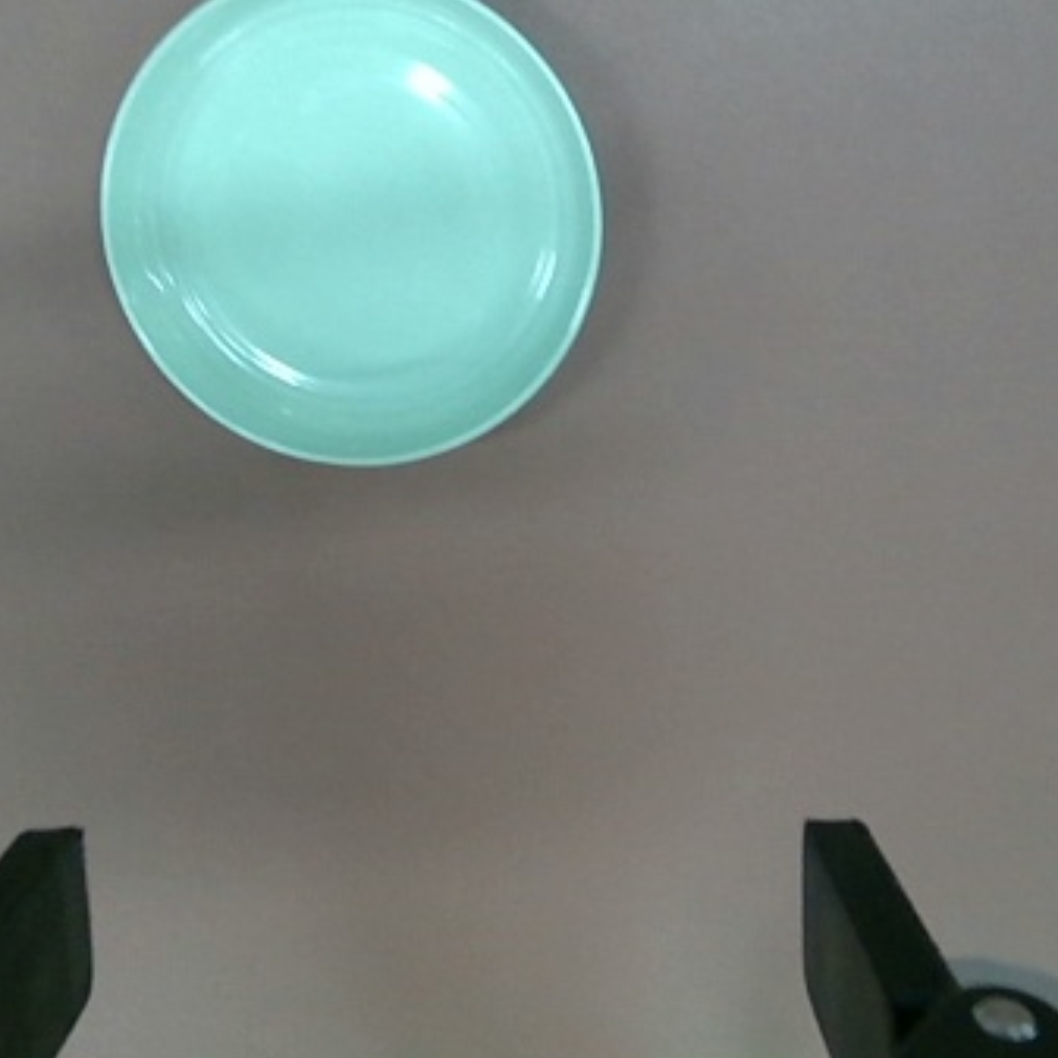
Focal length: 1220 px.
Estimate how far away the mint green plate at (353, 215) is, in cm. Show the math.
Real size ≈ 19.7 cm
Edges: (102, 215), (601, 215)
Apparent size = 601 - 102 = 499 px
Depth = focal length · real size / apparent size = 1220 · 19.7 / 499 = 48.2 cm
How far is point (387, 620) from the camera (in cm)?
55.1
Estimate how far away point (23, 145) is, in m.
0.498
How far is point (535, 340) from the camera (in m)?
0.497
